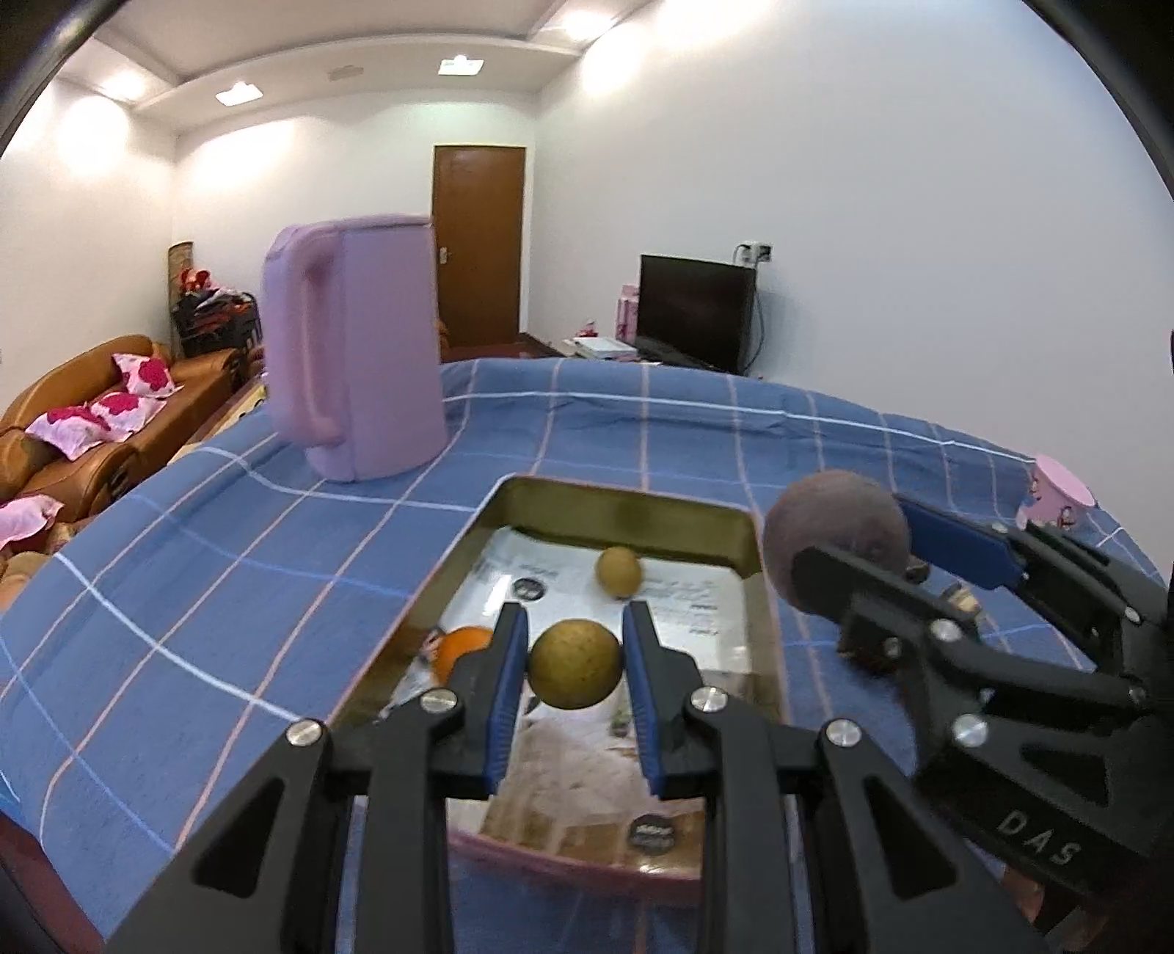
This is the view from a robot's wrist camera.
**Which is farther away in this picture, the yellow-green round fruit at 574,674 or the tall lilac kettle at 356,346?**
the tall lilac kettle

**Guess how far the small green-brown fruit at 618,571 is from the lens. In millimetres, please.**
233 millimetres

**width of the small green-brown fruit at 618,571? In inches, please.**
1.0 inches

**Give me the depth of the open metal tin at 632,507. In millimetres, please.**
258 millimetres

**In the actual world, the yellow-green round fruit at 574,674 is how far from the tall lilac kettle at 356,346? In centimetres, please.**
29.3 centimetres

